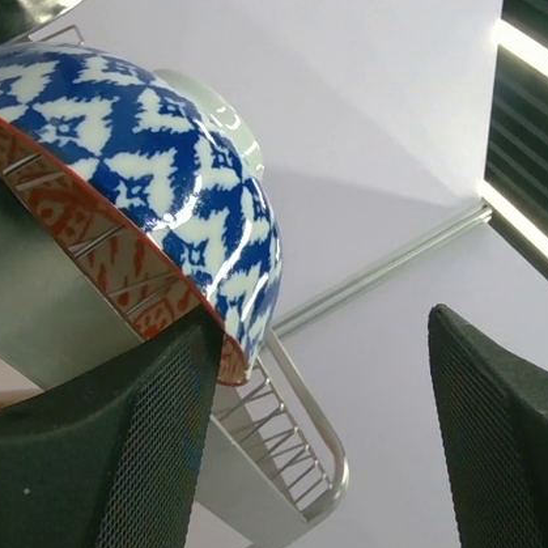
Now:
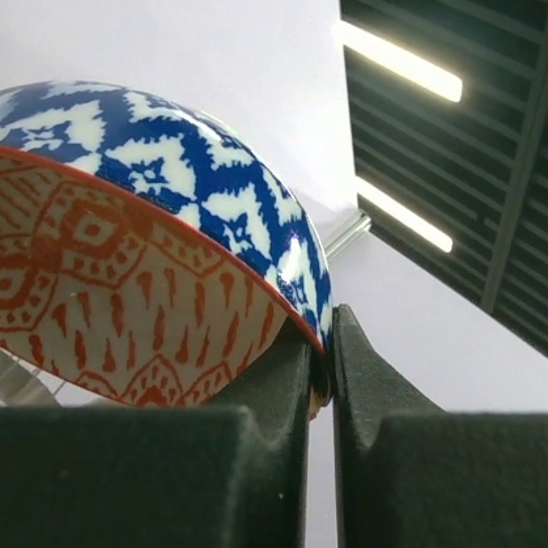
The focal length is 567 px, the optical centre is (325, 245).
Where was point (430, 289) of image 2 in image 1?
[541, 290]
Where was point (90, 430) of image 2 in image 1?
on the gripper
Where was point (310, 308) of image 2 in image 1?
moved
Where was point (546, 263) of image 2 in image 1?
out of view
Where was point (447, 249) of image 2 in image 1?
out of view
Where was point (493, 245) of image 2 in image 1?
out of view
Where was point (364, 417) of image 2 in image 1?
on the gripper
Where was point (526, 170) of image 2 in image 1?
out of view
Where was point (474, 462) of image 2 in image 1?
on the gripper
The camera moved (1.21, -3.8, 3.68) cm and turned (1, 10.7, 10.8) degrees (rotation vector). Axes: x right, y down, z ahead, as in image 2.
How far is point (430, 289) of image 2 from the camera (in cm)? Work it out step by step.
In image 1: (541, 290)
Lens distortion: small
With the camera's turn undone = (541, 290) rotated by (-1, -10.7, -10.8) degrees = (432, 268)
Disparity in y = 268 − 289 = -21 px
Pixels from centre = 268 − 245 = 23 px
Depth = (focal length × move down − pixels from centre × move ahead) / disparity = (567 × (-3.8) − 23 × 3.68) / (-21) = (-2154.6 − 84.64) / (-21) = -2239.24 / (-21) = 106.6 cm
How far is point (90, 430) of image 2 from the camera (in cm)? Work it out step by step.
In image 1: it moves with the camera, so can't triangulate
Estimated depth ≈ 3.4 cm
